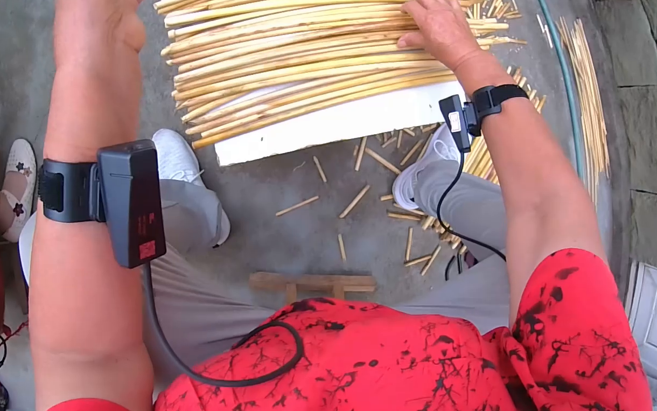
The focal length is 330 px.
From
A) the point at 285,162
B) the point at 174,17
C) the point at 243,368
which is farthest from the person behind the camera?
the point at 285,162

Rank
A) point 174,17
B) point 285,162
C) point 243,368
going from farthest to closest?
point 285,162 → point 174,17 → point 243,368

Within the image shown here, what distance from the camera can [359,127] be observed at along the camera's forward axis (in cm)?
46.7

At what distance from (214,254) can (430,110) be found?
0.519m

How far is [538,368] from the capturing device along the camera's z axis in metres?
0.167

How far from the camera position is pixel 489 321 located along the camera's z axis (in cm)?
39.0

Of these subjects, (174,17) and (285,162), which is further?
(285,162)

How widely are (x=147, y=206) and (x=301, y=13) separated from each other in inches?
14.57

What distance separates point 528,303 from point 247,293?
0.594 metres

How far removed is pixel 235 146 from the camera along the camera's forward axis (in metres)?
0.439

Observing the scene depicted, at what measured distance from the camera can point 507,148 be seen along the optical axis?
0.312 meters

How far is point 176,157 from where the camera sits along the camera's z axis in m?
0.591

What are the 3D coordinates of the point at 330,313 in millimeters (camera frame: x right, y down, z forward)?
(3, 122, 363)

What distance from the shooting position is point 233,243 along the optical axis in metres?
0.683

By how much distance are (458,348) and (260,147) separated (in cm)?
35.2

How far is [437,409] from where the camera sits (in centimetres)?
18.0

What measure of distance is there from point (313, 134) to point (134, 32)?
0.312 m

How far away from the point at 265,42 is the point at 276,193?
354 mm

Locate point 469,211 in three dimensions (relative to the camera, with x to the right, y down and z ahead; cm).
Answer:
(24.5, 1.0, 54.0)

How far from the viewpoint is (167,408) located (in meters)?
0.178

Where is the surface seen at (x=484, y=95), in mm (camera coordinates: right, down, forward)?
(177, -123, 329)

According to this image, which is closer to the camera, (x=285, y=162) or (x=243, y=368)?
(x=243, y=368)
